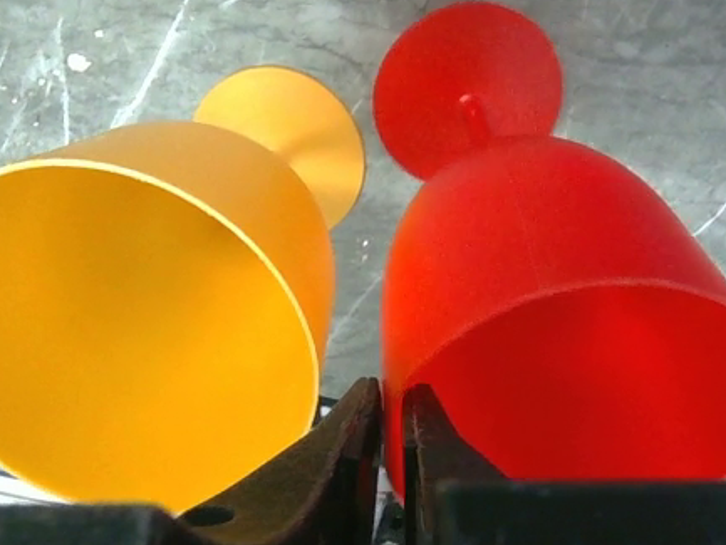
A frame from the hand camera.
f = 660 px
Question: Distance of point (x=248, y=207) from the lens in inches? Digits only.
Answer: 5.4

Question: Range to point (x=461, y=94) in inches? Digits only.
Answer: 10.5

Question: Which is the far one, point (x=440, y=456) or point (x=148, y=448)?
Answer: point (x=148, y=448)

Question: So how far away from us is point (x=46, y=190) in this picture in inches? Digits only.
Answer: 6.0

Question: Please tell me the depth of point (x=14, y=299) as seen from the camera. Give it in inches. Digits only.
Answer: 6.3

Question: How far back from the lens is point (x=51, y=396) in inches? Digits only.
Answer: 6.5

